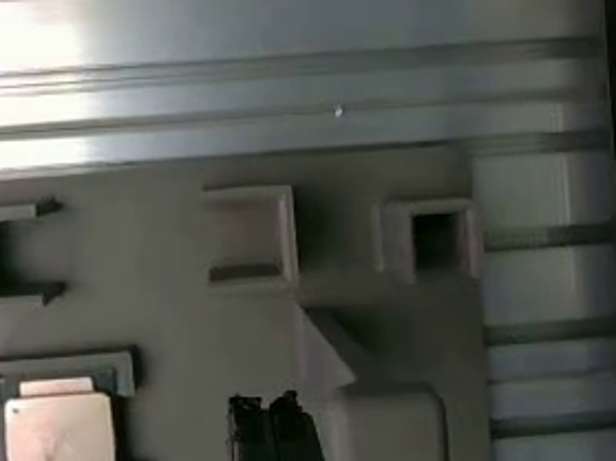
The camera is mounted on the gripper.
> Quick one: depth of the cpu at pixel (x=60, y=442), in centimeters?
I'd say 34 centimeters.
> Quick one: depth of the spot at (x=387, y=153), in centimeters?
I'd say 36 centimeters.
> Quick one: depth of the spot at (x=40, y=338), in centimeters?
I'd say 35 centimeters.
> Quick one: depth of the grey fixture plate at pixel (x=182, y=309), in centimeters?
I'd say 36 centimeters.
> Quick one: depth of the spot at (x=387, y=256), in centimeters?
I'd say 36 centimeters.
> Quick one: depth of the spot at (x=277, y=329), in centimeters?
I'd say 36 centimeters.
